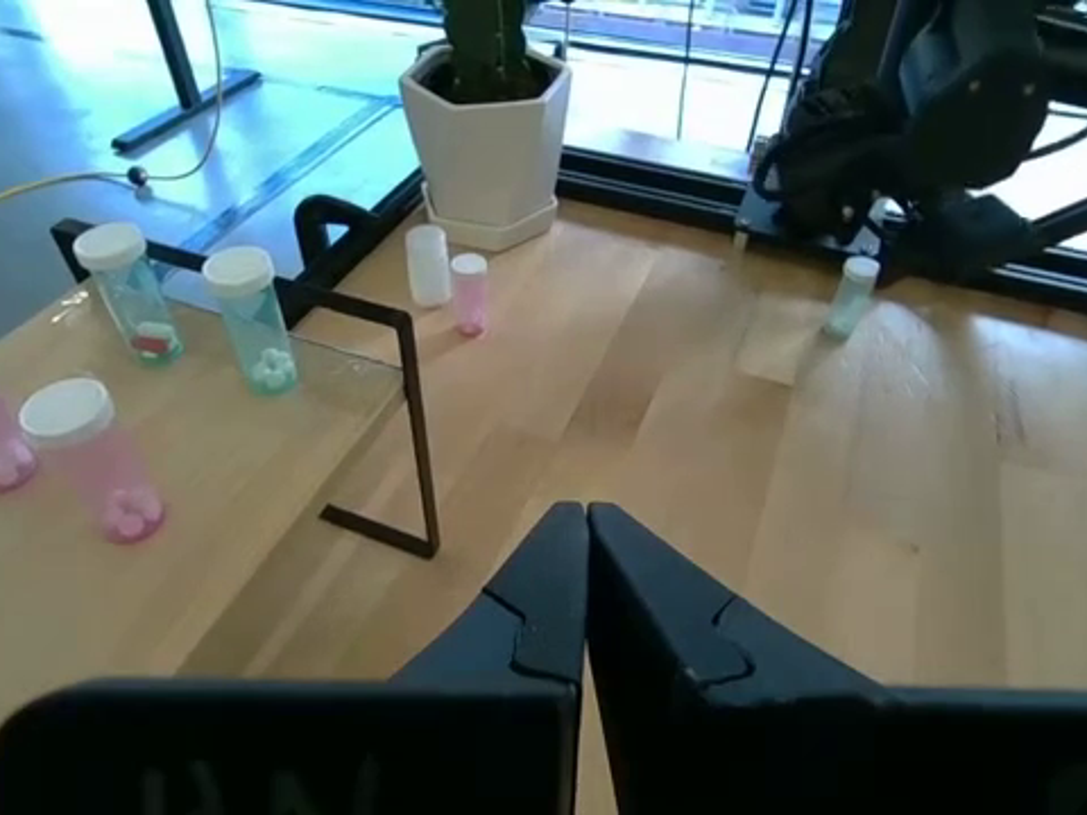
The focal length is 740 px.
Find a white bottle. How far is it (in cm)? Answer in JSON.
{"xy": [429, 268], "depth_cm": 59.3}
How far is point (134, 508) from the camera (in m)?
0.272
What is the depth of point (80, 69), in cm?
316.8
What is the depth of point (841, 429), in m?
0.521
